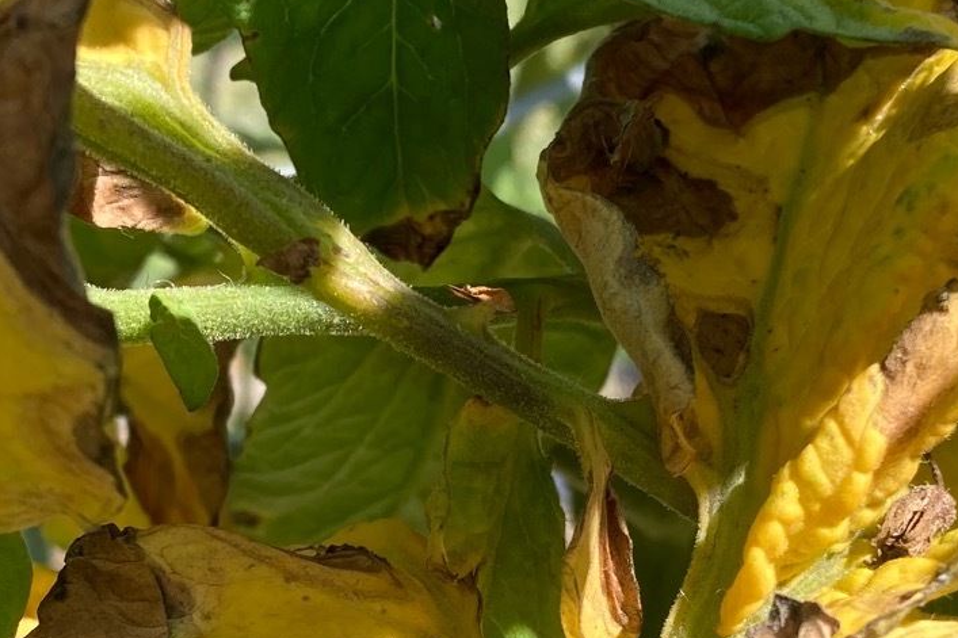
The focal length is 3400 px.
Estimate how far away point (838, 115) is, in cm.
31.4
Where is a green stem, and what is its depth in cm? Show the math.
Pixel: (346, 267)
Edge pixels: (83, 87), (690, 503)
Apparent size = sqrt((690 - 83)^2 + (503 - 87)^2) = 736 px
Actual size: about 6.2 cm
Distance from the camera = focal length * actual size / apparent size = 3400 * 6.2 / 736 = 28.6 cm
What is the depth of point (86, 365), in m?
0.24
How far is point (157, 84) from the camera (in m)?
0.29
